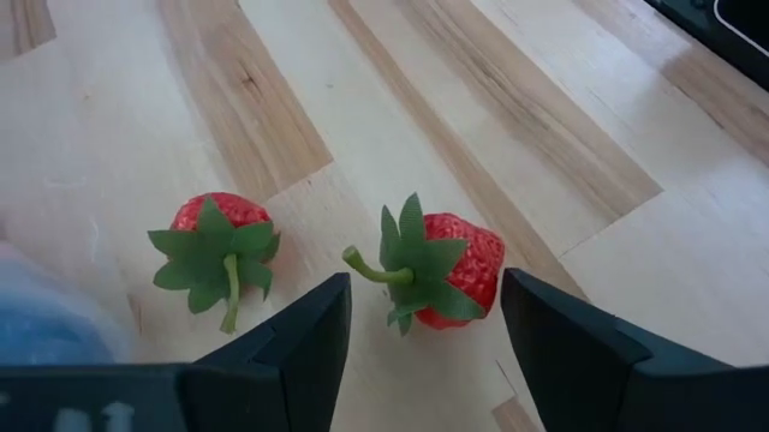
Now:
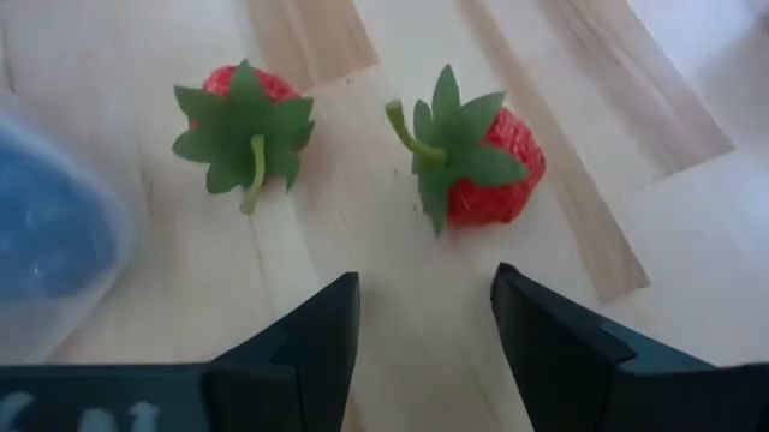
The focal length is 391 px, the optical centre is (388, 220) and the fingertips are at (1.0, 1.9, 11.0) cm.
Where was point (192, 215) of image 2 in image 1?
[180, 330]
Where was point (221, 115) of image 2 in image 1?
[193, 246]
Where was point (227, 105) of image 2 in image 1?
[197, 237]
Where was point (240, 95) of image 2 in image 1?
[208, 228]
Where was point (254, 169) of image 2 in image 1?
[229, 286]
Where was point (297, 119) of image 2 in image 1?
[263, 236]
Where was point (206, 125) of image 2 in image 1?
[181, 257]
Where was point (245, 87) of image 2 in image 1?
[212, 219]
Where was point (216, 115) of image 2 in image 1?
[189, 247]
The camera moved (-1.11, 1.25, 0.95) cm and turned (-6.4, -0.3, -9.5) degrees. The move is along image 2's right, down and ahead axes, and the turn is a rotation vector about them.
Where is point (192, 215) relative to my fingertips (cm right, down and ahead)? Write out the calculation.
Match in image 1: (180, 330)
Lens distortion: small
Without the rotation = (180, 330) rotated by (6.4, 0.3, 9.5) degrees = (175, 250)
Parallax in y = 250 - 215 = 35 px
Pixels from centre = 250 - 220 = 30 px
Depth = (focal length * move down - pixels from centre * move ahead) / parallax = (391 * 1.25 - 30 * 0.95) / 35 = (488.75 - 28.5) / 35 = 460.25 / 35 = 13.2 cm
Right of the camera = (x - centre x) * depth / focal length = (192 - 388) * 13.2 / 391 = -6.6 cm
Down from the camera = (y - centre y) * depth / focal length = (215 - 220) * 13.2 / 391 = -0.2 cm
From the fingertips = (right, down, depth) - fingertips = (-6.6, -0.2, 13.2) - (1.0, 1.9, 11.0) = (-7.6, -2.1, 2.2) cm
Between the fingers? no
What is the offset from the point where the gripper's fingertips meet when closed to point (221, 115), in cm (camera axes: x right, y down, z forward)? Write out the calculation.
Match in image 1: (193, 246)
Lens distortion: small
Without the rotation = (193, 246) rotated by (6.4, 0.3, 9.5) degrees = (197, 170)
Parallax in y = 170 - 115 = 55 px
Pixels from centre = 170 - 220 = -50 px
Depth = (focal length * move down - pixels from centre * move ahead) / parallax = (391 * 1.25 - (-50) * 0.95) / 55 = (488.75 - (-47.5)) / 55 = 536.25 / 55 = 9.8 cm
Right of the camera = (x - centre x) * depth / focal length = (221 - 388) * 9.8 / 391 = -4.2 cm
Down from the camera = (y - centre y) * depth / focal length = (115 - 220) * 9.8 / 391 = -2.6 cm
From the fingertips = (right, down, depth) - fingertips = (-4.2, -2.6, 9.8) - (1.0, 1.9, 11.0) = (-5.2, -4.5, -1.2) cm
Between the fingers? no
